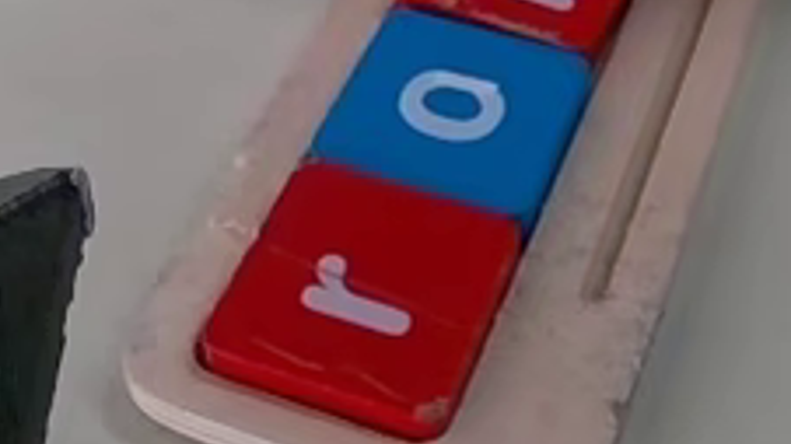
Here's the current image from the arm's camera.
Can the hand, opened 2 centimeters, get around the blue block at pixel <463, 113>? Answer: no
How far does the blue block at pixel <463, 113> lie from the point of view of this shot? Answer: roughly 18.8 centimeters
